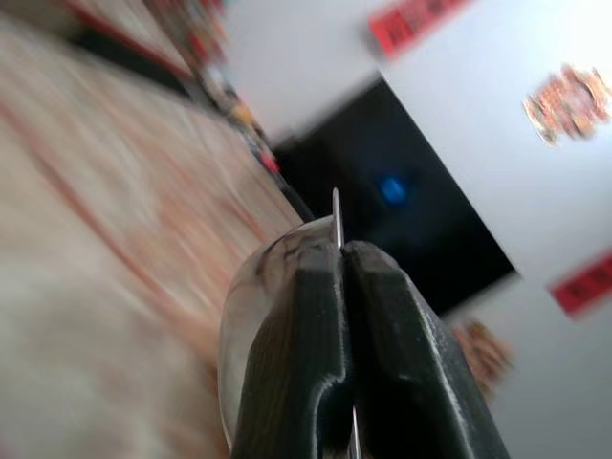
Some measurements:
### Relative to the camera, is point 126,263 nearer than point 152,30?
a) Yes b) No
a)

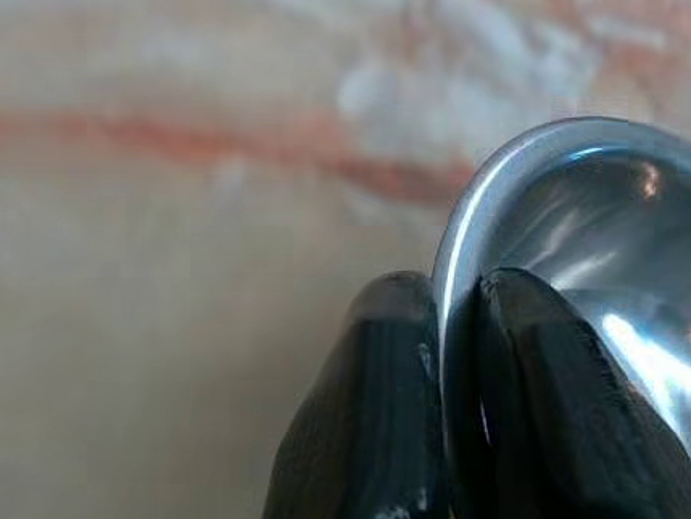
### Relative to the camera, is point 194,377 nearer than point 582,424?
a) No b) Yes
a)

